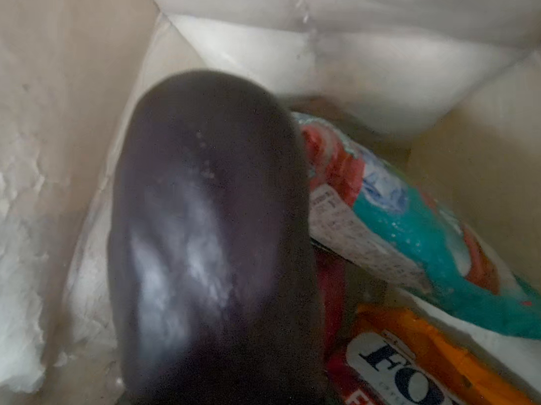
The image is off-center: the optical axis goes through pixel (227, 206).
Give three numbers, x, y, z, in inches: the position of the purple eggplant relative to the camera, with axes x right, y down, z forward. (-0.2, 0.5, 2.6)
